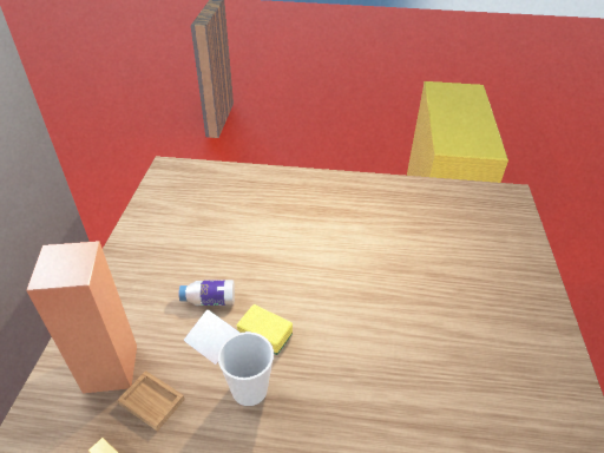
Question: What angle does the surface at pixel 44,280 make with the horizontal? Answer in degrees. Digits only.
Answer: 0

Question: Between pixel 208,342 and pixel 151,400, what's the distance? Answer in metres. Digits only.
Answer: 0.134

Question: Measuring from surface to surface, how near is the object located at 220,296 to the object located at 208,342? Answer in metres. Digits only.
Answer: 0.017

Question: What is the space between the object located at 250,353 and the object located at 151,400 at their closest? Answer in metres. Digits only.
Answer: 0.074

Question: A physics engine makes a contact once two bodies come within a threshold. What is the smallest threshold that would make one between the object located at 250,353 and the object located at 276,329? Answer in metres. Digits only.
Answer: 0.044

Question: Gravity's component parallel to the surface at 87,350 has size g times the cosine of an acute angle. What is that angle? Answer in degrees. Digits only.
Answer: 0

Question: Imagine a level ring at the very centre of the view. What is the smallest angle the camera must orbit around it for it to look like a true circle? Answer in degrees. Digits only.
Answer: 48

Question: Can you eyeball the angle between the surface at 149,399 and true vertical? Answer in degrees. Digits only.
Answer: 90

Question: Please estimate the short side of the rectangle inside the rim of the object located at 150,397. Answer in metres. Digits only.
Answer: 0.049

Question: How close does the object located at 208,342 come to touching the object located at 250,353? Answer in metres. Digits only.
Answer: 0.048

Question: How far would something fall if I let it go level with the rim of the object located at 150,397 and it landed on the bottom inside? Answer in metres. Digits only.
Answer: 0.008

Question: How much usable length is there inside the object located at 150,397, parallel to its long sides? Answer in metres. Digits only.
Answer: 0.070

